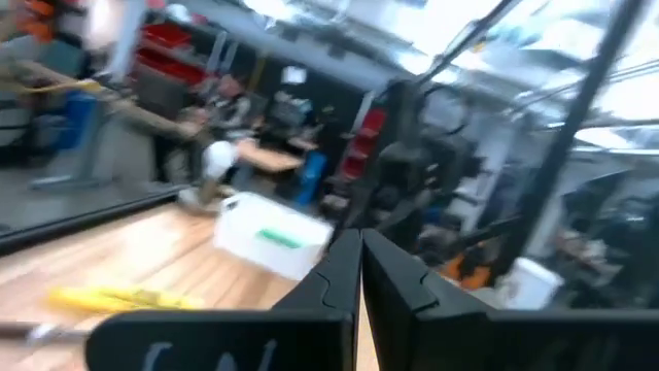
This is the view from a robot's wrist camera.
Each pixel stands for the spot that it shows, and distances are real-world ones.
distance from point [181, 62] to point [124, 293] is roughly 14 ft
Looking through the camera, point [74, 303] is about 1 ft away.
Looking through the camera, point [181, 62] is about 13 ft away.
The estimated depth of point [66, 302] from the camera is 1 ft.
